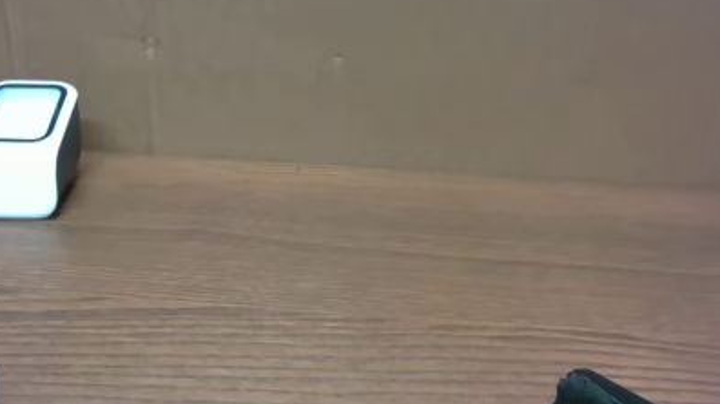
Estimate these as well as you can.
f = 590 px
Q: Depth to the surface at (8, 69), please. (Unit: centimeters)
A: about 57.3 cm
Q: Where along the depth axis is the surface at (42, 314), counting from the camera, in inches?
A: about 14.6 in
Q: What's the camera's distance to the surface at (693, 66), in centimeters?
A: about 60.8 cm
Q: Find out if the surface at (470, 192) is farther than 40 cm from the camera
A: yes
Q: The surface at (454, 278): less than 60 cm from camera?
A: yes
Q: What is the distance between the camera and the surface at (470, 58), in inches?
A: about 23.3 in
